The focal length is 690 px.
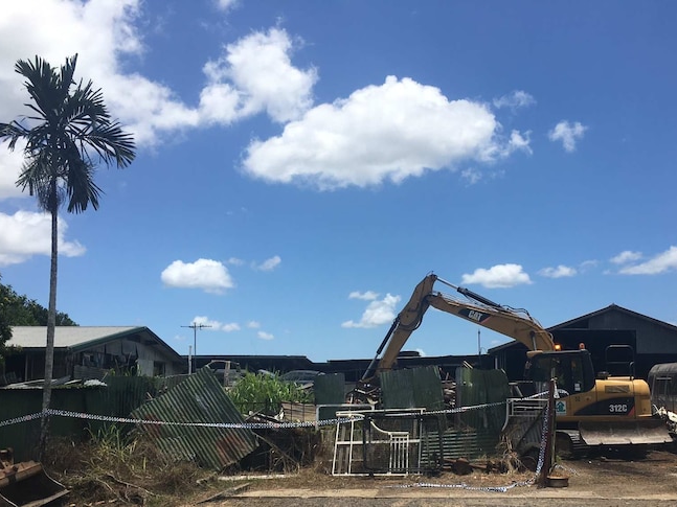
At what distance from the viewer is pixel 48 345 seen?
14.9 m

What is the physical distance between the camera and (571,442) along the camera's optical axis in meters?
16.4

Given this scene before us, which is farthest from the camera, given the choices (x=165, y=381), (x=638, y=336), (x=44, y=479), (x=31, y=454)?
(x=638, y=336)

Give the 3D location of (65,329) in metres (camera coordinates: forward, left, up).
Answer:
(29.57, 11.29, -3.17)

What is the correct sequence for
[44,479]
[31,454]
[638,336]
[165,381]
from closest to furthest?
1. [44,479]
2. [31,454]
3. [165,381]
4. [638,336]

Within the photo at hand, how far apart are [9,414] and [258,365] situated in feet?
106

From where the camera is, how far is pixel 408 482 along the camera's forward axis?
13712 millimetres

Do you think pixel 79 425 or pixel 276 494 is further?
pixel 79 425

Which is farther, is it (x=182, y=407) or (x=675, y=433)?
(x=675, y=433)

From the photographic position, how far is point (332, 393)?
1925 centimetres

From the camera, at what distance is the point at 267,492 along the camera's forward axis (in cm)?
1304

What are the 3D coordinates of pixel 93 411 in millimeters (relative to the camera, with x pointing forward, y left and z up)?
(15938, 5471, -3544)

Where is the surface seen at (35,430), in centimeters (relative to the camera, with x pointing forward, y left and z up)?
(1498, 634, -371)

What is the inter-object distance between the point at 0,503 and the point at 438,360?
32.7 metres

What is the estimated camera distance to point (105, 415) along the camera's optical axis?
16058 mm

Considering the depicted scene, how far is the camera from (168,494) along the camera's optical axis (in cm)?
1264

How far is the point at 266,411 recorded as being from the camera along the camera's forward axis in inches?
691

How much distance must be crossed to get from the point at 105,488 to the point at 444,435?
23.0 feet

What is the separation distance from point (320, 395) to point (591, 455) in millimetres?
7250

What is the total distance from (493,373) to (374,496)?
222 inches

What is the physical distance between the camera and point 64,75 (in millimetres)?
14633

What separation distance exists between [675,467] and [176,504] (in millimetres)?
11232
